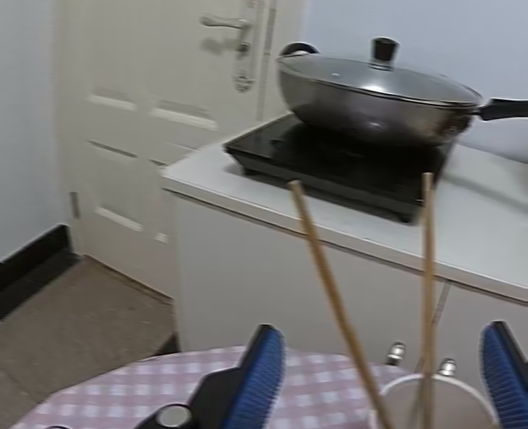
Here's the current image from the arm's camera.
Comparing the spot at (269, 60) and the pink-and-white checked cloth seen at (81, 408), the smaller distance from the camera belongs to the pink-and-white checked cloth seen at (81, 408).
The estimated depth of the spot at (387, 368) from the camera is 0.390m.
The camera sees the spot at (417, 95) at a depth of 0.507m.
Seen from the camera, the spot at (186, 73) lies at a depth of 1.117m.
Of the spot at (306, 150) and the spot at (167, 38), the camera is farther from the spot at (167, 38).
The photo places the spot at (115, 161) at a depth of 1.398m.
